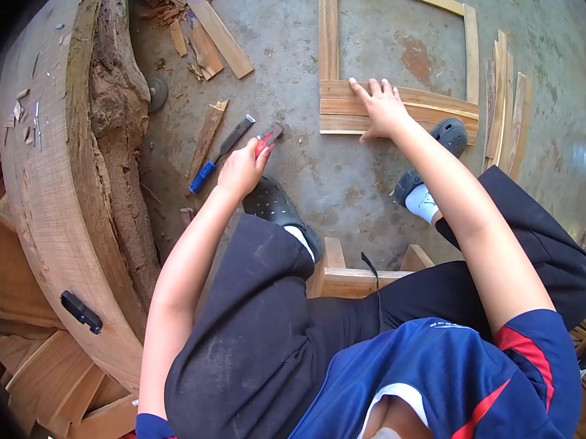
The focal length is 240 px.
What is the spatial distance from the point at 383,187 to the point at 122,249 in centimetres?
63.4

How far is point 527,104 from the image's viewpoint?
400 millimetres

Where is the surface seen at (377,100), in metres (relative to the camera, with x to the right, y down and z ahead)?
(0.154, -0.227, 0.385)

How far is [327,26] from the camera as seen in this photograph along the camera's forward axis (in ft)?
1.222

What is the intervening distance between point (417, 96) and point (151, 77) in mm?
639

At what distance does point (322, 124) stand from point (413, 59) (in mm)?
286

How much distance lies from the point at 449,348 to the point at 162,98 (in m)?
0.677

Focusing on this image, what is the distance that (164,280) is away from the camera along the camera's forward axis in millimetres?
310

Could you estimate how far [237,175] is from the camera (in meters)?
0.412

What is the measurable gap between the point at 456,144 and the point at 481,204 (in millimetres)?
244

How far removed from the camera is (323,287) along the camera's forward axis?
50.8 centimetres

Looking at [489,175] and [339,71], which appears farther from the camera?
[339,71]

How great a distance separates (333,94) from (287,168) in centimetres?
20.2

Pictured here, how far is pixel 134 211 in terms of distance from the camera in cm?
43.3

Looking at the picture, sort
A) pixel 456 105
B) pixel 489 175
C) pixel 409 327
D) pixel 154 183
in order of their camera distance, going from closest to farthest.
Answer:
1. pixel 409 327
2. pixel 489 175
3. pixel 456 105
4. pixel 154 183

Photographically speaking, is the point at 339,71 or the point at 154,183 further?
the point at 154,183

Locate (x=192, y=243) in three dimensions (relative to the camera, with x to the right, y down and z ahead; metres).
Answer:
(-0.159, 0.036, 0.346)

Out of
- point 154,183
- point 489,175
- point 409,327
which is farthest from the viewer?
point 154,183

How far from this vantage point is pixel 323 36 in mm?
389

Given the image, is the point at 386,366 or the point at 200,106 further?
the point at 200,106

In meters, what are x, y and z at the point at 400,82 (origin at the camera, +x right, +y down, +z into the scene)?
(0.240, -0.324, 0.442)

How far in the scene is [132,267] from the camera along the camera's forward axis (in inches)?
16.83

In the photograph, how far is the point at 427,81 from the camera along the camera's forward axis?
434mm
